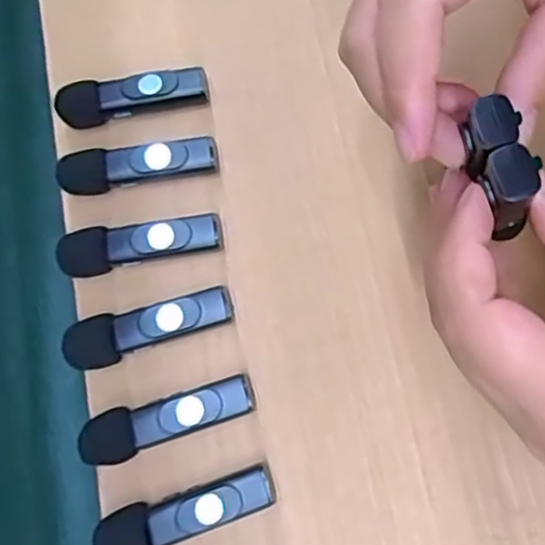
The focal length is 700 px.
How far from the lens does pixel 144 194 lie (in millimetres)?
312

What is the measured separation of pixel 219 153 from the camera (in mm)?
309

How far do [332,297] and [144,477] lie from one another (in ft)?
0.324

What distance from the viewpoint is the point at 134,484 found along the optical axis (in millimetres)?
297

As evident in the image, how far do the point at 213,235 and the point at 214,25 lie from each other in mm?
100

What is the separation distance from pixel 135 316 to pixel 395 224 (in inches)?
4.32

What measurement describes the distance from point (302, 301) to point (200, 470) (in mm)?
75

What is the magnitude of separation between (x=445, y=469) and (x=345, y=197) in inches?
4.49

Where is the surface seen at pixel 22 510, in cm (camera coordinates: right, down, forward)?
(-9.3, 8.9, 30.6)

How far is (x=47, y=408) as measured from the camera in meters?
0.311

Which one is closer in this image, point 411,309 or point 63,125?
point 411,309

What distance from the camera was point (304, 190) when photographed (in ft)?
0.980

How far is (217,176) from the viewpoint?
309 mm

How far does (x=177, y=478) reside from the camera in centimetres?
29.5

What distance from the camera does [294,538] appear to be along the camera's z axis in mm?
282

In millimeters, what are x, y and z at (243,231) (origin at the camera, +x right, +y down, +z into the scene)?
(-11, -18, 303)

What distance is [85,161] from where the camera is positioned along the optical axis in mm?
307

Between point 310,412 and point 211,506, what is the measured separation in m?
0.048

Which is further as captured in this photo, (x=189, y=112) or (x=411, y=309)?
(x=189, y=112)

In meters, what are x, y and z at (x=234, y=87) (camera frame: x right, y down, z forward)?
(-0.017, -0.083, 0.313)
